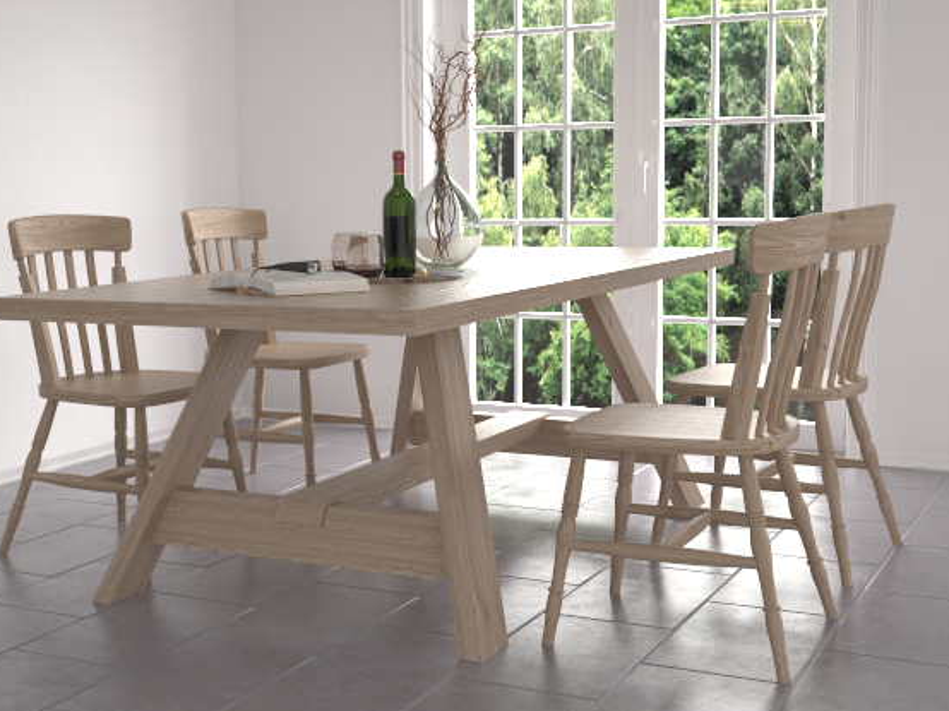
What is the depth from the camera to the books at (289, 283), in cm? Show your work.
Edges: (209, 281), (369, 286)
True span parallel to the image plane ≈ 34.7 cm
Span in pixels = √((369 - 209)² + (286 - 281)²) = 160 px
Focal length ≈ 1520 px
Depth = focal length · true span / span in pixels = 1520 · 34.7 / 160 = 329.7 cm
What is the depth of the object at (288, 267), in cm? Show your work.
Edges: (255, 268), (321, 264)
True span parallel to the image plane ≈ 14.2 cm
Span in pixels = √((321 - 255)² + (268 - 264)²) = 66 px
Depth = focal length · true span / span in pixels = 1520 · 14.2 / 66 = 327.0 cm
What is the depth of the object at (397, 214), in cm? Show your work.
Edges: (399, 150), (399, 278)
True span parallel to the image plane ≈ 31.0 cm
Span in pixels = 278 - 150 = 128 px
Depth = focal length · true span / span in pixels = 1520 · 31.0 / 128 = 368.1 cm
